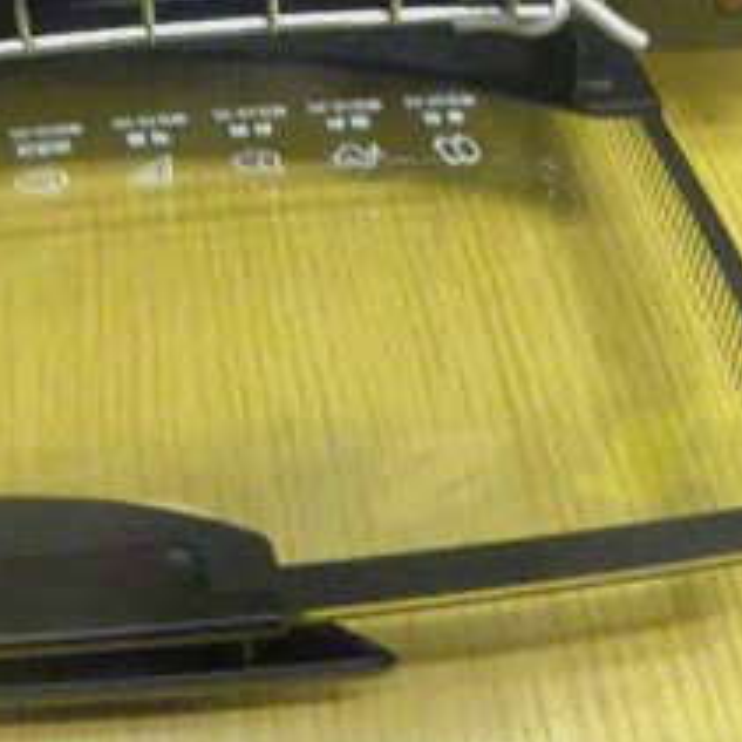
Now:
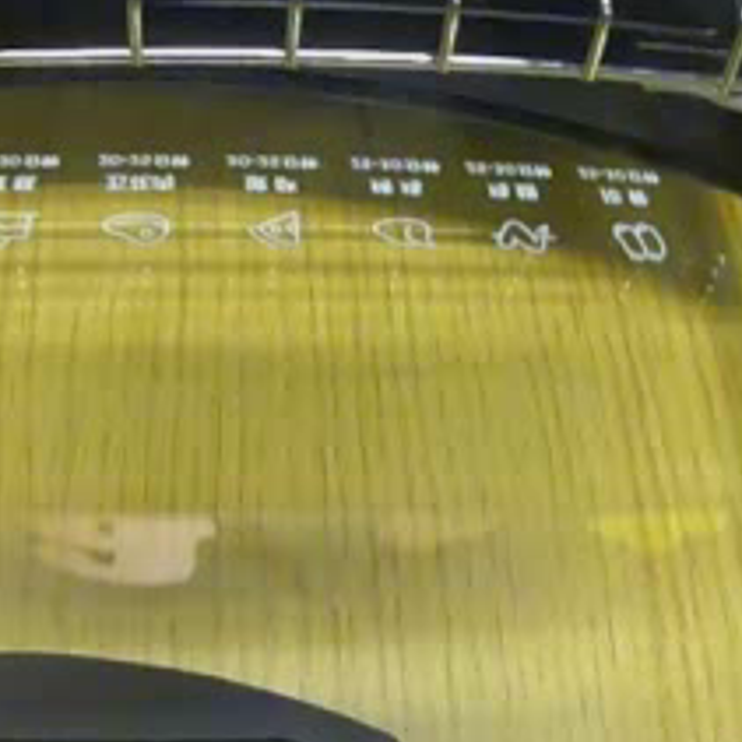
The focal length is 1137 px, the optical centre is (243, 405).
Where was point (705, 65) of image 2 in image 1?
[498, 1]
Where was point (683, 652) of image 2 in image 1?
[553, 493]
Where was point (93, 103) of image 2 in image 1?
[3, 89]
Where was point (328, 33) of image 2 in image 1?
[183, 13]
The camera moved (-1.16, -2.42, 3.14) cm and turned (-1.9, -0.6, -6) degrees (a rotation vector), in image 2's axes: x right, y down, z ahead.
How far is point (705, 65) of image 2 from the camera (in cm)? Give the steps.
In image 1: (498, 1)
Lens distortion: too large to triangulate
Depth ≈ 16.6 cm
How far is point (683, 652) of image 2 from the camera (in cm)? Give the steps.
In image 1: (553, 493)
Lens distortion: too large to triangulate
Depth ≈ 14.9 cm
